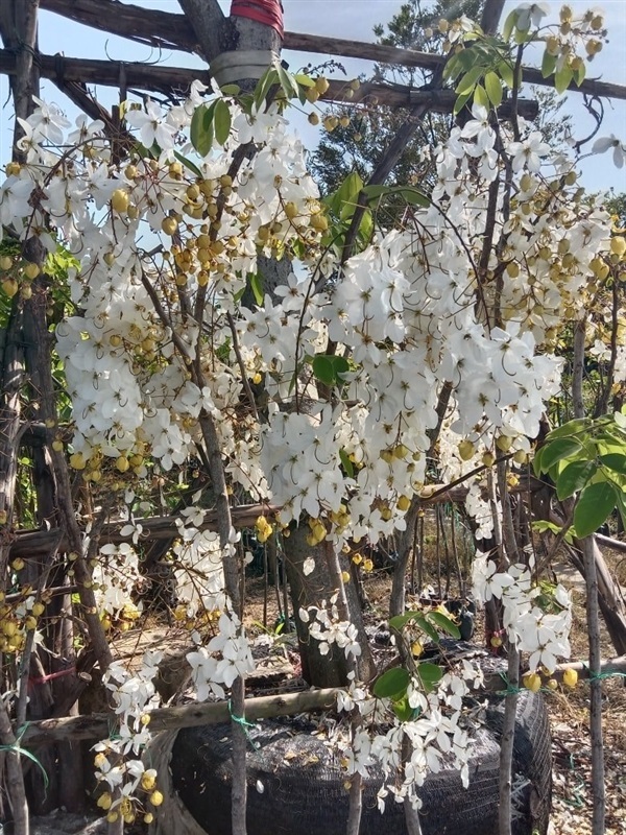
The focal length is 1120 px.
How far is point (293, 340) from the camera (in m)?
1.279
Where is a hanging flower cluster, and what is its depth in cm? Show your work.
Position in the image: (527, 611)
Endpoints: (477, 552), (567, 658)
Size in pixels = sqrt((567 - 477)^2 + (658 - 552)^2) = 139 px
Actual size ≈ 16.1 cm
Distance from the camera = focal length * actual size / size in pixels = 1120 * 16.1 / 139 = 129.7 cm
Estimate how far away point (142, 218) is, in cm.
118.8
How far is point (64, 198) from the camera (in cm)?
117.3
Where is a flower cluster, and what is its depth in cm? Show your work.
Position in the image: (128, 744)
Endpoints: (124, 821), (147, 652)
Size in pixels = sqrt((147 - 124)^2 + (821 - 652)^2) = 171 px
Actual size ≈ 21.0 cm
Distance from the camera = focal length * actual size / size in pixels = 1120 * 21.0 / 171 = 137.5 cm
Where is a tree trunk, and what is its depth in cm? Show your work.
Position in the image: (315, 596)
Endpoints: (298, 527), (342, 686)
Size in pixels = sqrt((342 - 298)^2 + (686 - 527)^2) = 165 px
Actual size ≈ 27.4 cm
Distance from the camera = focal length * actual size / size in pixels = 1120 * 27.4 / 165 = 186.0 cm
